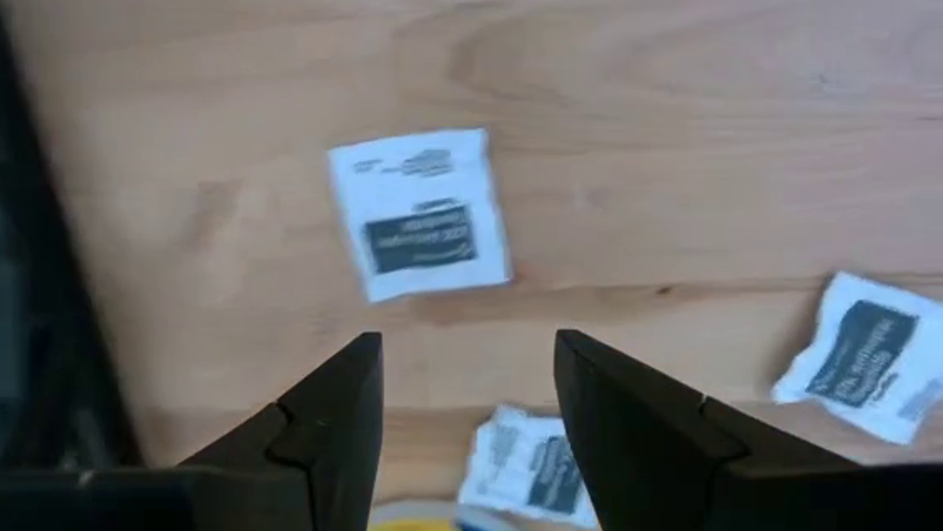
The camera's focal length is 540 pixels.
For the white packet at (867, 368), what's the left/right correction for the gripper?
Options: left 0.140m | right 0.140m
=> right 0.140m
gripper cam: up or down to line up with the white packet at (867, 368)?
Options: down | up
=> down
